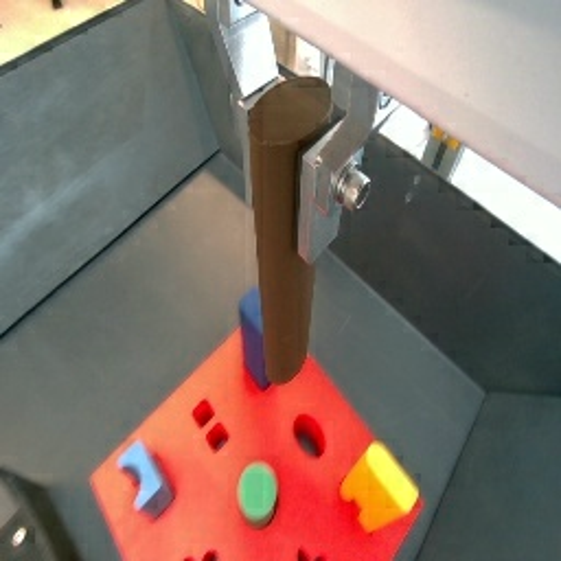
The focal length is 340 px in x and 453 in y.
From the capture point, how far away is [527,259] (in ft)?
1.113

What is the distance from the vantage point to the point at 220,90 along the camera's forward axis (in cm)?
53.0

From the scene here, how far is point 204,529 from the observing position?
313 mm

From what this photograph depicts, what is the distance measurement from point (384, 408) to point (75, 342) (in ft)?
1.304

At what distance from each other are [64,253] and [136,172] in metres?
0.136

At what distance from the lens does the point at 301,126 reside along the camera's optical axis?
0.117 meters

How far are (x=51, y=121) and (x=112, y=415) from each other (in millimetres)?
311

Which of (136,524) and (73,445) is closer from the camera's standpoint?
(136,524)

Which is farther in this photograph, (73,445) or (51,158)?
(51,158)

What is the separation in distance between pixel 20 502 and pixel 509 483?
466 mm

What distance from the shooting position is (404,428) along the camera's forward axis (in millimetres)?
405

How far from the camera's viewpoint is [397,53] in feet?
0.224

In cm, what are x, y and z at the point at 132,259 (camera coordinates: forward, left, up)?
(49.9, 20.7, 2.3)

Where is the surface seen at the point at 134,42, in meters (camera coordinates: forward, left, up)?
(0.510, 0.210, 0.268)

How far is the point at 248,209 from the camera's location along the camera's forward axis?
0.545 metres

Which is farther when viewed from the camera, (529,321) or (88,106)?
(88,106)

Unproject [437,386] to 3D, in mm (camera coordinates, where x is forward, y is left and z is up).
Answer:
(428, -205, -101)

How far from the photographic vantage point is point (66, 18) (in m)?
1.892

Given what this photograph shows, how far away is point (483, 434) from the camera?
390 millimetres

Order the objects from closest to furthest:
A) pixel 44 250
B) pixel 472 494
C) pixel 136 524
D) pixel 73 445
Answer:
pixel 136 524 → pixel 472 494 → pixel 73 445 → pixel 44 250

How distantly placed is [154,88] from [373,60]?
0.538m

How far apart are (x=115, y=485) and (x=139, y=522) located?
0.122 feet

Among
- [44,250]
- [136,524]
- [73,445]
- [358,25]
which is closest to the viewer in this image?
[358,25]
